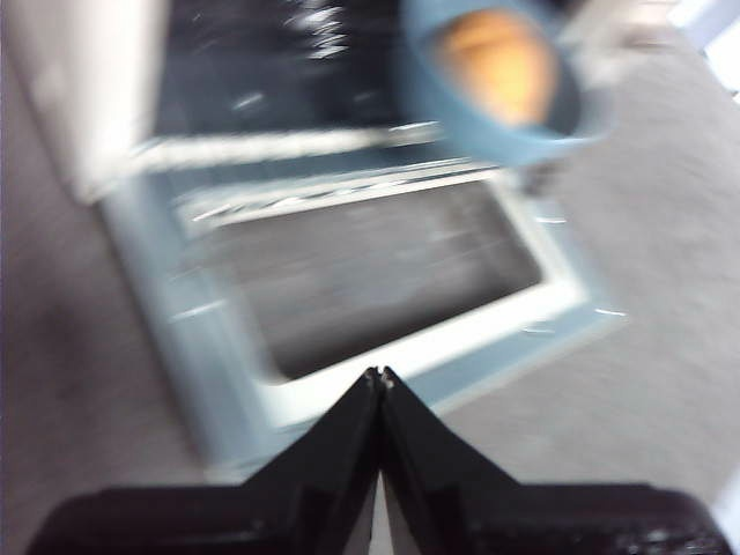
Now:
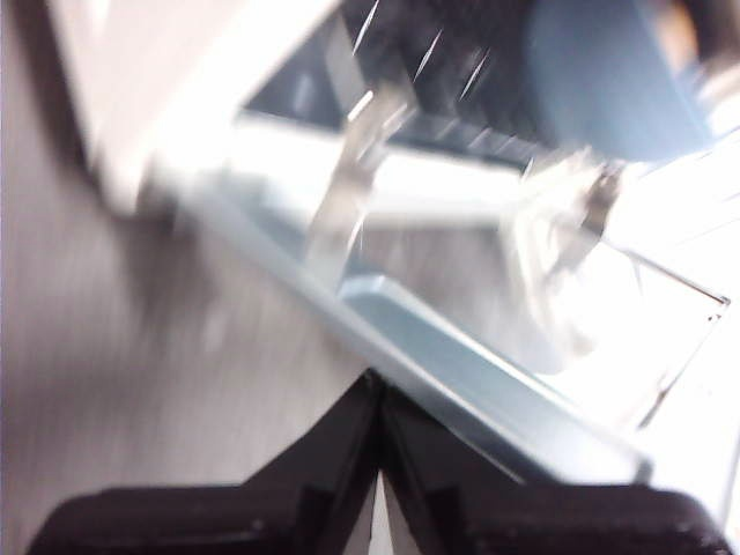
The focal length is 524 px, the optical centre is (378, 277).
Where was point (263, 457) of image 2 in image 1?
[255, 350]
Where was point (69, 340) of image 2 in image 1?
[109, 278]
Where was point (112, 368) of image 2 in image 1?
[139, 294]
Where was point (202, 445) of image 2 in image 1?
[206, 342]
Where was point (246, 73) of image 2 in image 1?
[139, 84]
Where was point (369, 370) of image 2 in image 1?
on the gripper
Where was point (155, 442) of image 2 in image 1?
[171, 339]
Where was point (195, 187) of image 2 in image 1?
[160, 165]
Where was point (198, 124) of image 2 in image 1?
[131, 123]
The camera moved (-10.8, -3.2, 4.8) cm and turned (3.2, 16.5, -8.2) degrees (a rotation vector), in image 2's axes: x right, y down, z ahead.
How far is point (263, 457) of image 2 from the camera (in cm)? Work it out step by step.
Match in image 1: (255, 350)
Lens distortion: small
Corrected for the turn = (255, 350) rotated by (-3.2, -16.5, 8.2) degrees = (64, 359)
Parallax in x = 64 − 263 = -199 px
Pixels from centre = 64 − 378 = -314 px
Depth = (focal length × move right − pixels from centre × move ahead) / parallax = (524 × (-10.8) − (-314) × 4.8) / (-199) = (-5659.2 − (-1507.2)) / (-199) = -4152 / (-199) = 20.9 cm
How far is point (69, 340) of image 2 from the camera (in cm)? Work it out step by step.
Match in image 1: (109, 278)
Lens distortion: small
Corrected for the turn = (109, 278) rotated by (-3.2, -16.5, 8.2) degrees = (-120, 251)
Parallax in x = -120 − 69 = -189 px
Pixels from centre = -120 − 378 = -498 px
Depth = (focal length × move right − pixels from centre × move ahead) / parallax = (524 × (-10.8) − (-498) × 4.8) / (-189) = (-5659.2 − (-2390.4)) / (-189) = -3268.8 / (-189) = 17.3 cm
